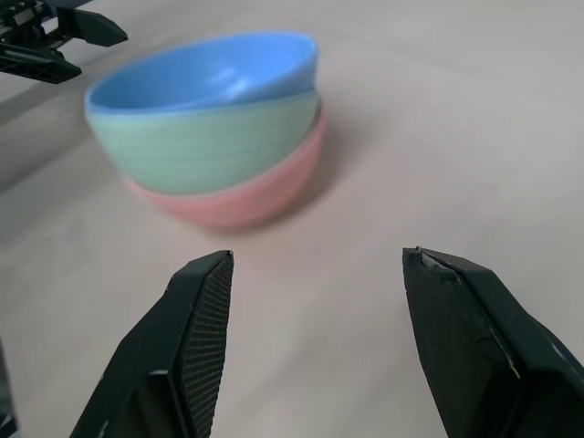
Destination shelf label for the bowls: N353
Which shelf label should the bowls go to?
The bowls should go to shelf N353.
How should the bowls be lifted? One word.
Gently
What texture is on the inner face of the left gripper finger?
It has fine parallel ridges.
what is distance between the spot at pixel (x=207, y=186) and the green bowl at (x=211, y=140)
Around 1.1 inches
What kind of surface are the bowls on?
They are on a pale, plain surface.
